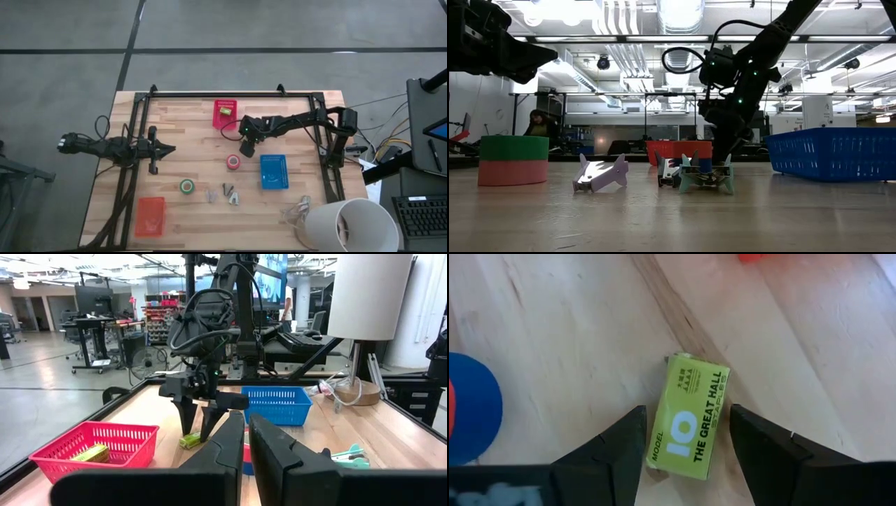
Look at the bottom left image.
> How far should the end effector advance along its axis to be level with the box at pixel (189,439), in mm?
277 mm
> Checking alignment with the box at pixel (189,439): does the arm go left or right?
Left
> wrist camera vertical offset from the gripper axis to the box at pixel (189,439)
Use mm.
200 mm down
